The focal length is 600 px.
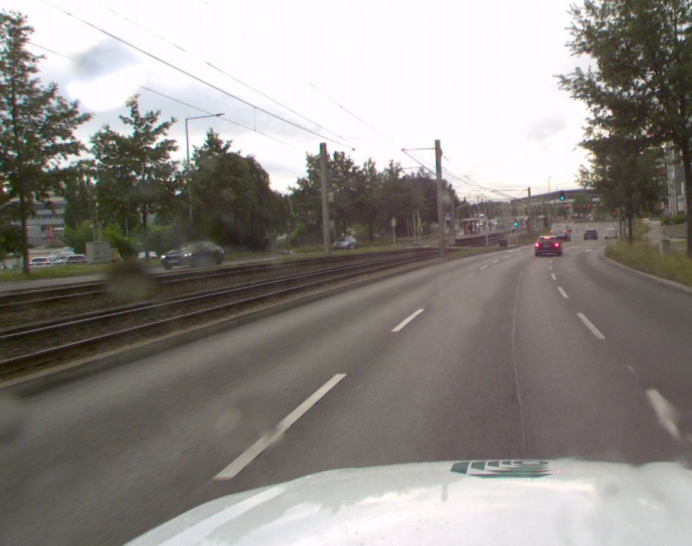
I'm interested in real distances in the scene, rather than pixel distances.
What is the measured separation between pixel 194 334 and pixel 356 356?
3.13 meters

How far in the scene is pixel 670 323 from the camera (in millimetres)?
9136

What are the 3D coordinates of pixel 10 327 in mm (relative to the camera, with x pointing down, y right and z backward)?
(875, -5529, -12199)

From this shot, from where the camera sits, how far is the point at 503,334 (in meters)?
8.96

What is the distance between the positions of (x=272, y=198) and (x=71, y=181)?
30.9m

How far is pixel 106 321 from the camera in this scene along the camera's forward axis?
13.3 metres

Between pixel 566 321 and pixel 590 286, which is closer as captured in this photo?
pixel 566 321

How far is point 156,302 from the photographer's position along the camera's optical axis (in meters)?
16.1

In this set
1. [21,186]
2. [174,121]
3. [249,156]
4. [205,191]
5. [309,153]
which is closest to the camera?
[21,186]

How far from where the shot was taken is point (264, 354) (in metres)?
8.53

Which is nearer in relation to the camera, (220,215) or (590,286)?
(590,286)

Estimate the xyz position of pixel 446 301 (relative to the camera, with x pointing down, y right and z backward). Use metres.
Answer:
(0.67, 2.43, -13.98)

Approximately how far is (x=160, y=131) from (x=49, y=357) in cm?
3738

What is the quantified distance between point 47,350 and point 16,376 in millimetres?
2161

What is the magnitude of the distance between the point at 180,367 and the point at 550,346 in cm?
462

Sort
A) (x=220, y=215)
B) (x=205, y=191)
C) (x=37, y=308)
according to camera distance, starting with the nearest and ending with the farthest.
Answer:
(x=37, y=308), (x=205, y=191), (x=220, y=215)

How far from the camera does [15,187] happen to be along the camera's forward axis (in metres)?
32.8

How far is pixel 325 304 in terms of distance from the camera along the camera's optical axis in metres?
14.2

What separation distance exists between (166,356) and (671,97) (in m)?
18.3

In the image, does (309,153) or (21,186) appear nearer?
(21,186)

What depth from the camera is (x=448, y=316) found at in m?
11.5

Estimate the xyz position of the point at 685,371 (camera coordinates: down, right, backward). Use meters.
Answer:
(1.10, 3.70, -5.97)

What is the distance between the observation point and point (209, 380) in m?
7.11
